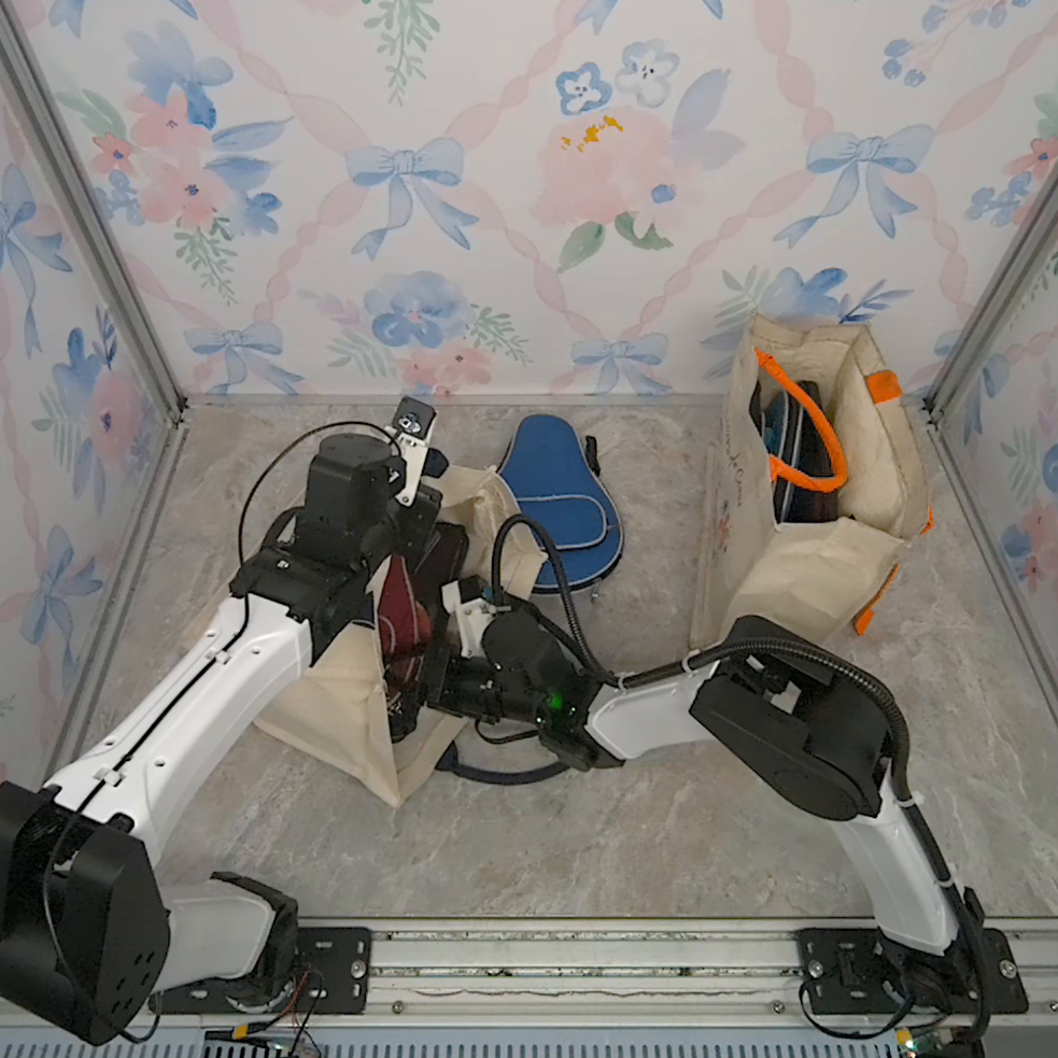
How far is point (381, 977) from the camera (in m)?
0.764
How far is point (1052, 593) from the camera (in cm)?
102.3
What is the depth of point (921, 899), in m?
0.610
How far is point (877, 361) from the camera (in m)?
0.941
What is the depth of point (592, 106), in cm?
92.8
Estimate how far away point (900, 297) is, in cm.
112.5
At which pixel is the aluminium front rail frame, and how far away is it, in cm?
(413, 979), 76.5 cm
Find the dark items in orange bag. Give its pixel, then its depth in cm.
(792, 437), 93.2 cm
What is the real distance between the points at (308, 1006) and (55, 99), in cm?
98.7
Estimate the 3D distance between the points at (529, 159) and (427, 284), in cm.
22.2
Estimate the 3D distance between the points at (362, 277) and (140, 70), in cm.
34.0
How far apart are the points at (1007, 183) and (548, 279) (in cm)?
58.0
